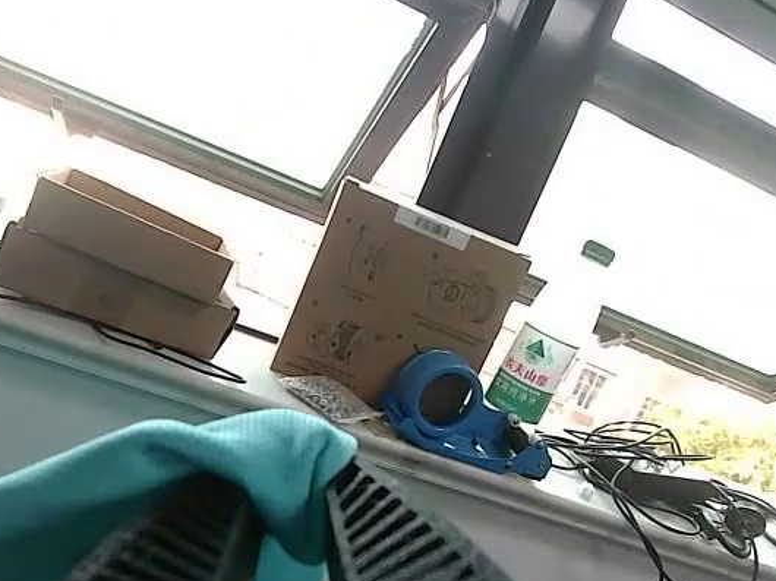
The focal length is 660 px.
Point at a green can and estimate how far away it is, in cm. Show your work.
Location: (535, 373)
Opposite edges: (504, 360), (557, 388)
Span in pixels = sqrt((557 - 504)^2 + (388 - 360)^2) = 60 px
Actual span ≈ 6.5 cm
Distance from the camera = focal length * actual span / span in pixels = 660 * 6.5 / 60 = 71.5 cm
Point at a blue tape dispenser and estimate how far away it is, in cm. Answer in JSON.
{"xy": [454, 410], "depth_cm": 66.9}
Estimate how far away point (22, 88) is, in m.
0.792
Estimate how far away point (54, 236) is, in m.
0.537
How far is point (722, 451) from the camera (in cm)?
113.3
